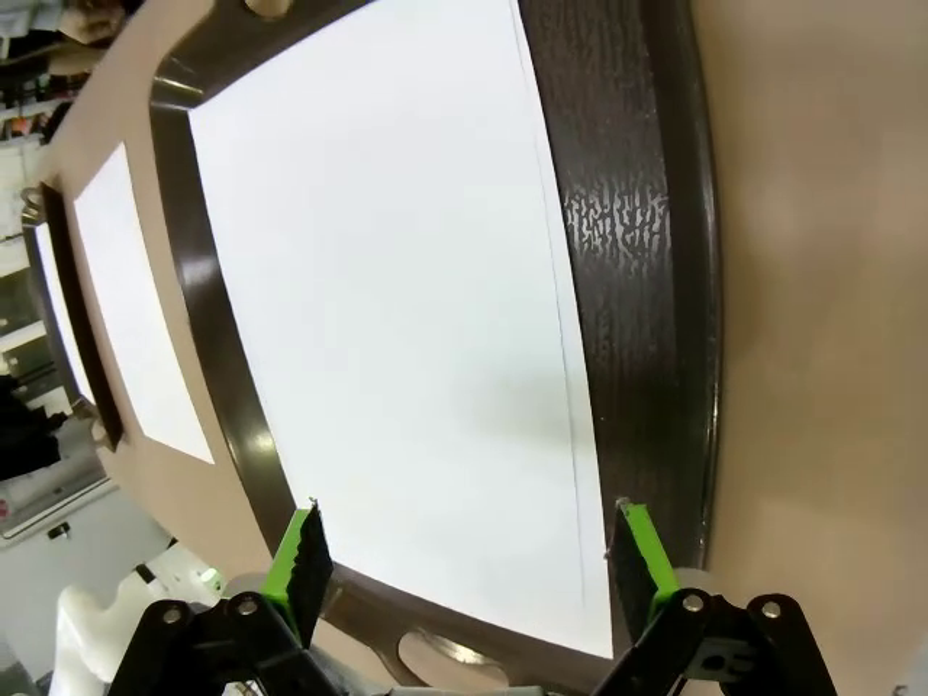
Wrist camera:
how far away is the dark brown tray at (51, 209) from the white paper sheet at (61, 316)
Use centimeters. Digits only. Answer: 24.3
